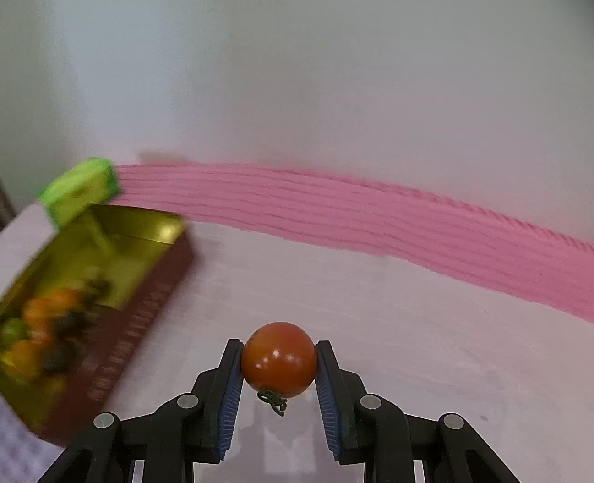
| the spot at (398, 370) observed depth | 18.6 cm. |
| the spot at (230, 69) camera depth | 34.0 cm. |
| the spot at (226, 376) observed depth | 8.5 cm. |
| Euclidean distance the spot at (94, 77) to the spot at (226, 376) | 58.8 cm. |
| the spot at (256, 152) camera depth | 41.7 cm. |
